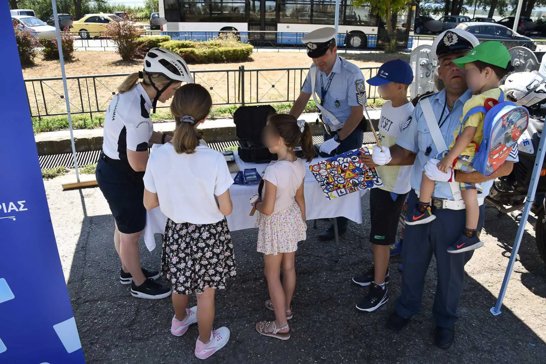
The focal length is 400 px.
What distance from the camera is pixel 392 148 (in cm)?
259

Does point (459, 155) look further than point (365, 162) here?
No

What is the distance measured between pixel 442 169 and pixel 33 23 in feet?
78.5

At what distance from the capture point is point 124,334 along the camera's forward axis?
8.87ft

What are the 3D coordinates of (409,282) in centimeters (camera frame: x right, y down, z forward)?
(91, 67, 268)

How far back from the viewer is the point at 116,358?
2506 millimetres

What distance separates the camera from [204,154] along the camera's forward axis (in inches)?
81.3

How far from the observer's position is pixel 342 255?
368cm

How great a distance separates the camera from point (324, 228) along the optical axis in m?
4.16

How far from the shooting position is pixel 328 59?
3.45m

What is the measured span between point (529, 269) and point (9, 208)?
12.9 feet

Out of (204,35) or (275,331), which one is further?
(204,35)

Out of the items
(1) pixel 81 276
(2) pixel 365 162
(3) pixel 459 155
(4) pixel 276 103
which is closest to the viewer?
(3) pixel 459 155

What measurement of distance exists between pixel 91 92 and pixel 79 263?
7346 millimetres

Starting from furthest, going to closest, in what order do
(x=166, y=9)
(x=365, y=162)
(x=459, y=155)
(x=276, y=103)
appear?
(x=166, y=9), (x=276, y=103), (x=365, y=162), (x=459, y=155)

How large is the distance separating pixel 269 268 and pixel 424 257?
39.7 inches

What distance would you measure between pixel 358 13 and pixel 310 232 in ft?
56.3

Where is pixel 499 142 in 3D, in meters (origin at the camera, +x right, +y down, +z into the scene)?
(1.14, -0.20, 2.02)

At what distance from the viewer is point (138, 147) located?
2.42 meters

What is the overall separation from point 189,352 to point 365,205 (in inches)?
113

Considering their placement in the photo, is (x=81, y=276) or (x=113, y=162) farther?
(x=81, y=276)

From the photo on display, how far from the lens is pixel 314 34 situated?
133 inches

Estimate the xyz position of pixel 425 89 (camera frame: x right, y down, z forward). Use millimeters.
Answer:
(2727, -1657, 7145)
